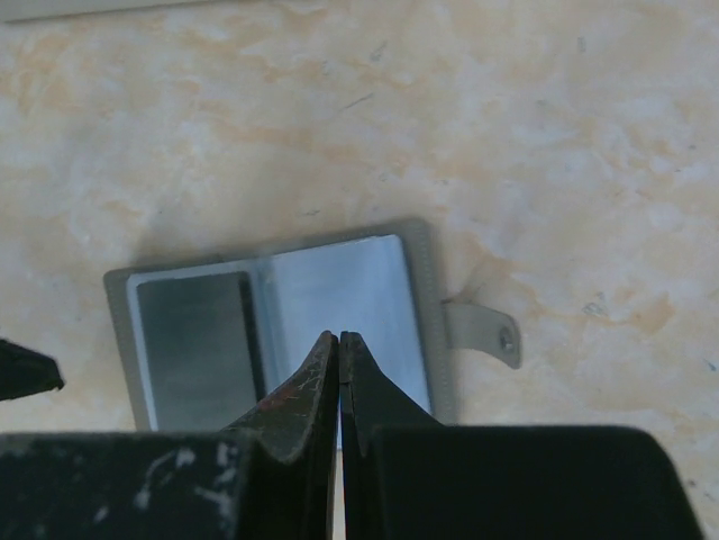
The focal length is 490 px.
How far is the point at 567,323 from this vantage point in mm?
225

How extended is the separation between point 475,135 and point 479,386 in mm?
117

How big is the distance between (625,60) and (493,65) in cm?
5.8

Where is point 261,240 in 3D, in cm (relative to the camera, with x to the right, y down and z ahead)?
(-4.8, -1.4, 23.7)

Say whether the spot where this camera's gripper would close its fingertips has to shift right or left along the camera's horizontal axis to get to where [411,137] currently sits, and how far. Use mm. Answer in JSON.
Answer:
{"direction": "right", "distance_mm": 30}

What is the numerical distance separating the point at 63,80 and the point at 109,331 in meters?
0.129

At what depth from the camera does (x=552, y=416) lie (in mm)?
228

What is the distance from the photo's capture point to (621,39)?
0.711 feet

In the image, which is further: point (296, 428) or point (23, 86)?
point (23, 86)

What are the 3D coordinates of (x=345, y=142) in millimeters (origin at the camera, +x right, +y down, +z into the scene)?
(-7, -60, 231)

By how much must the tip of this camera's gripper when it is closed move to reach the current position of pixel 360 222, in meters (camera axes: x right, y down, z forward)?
(0.005, -0.044, 0.083)

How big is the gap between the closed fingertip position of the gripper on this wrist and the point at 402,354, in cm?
8.0

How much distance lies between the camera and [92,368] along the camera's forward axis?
0.819ft

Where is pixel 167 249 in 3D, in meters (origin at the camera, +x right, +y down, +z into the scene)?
(-0.096, -0.010, 0.242)

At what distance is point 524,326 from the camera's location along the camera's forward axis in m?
0.227

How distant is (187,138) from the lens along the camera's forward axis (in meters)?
0.238

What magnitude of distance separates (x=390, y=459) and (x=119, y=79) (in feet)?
0.863

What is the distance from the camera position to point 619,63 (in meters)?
0.217

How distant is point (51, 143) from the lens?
9.66 inches

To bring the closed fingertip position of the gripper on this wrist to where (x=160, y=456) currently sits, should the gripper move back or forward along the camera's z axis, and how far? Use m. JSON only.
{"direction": "back", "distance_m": 0.116}

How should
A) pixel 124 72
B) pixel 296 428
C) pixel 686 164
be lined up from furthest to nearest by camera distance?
pixel 124 72
pixel 686 164
pixel 296 428

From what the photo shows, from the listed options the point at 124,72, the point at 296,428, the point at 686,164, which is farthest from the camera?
the point at 124,72

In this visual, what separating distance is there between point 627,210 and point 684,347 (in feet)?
0.221

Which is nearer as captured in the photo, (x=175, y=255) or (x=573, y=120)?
(x=573, y=120)

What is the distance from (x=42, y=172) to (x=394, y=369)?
205 millimetres

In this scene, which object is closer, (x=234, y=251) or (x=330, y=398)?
(x=330, y=398)

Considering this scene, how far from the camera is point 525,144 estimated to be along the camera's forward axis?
0.223 m
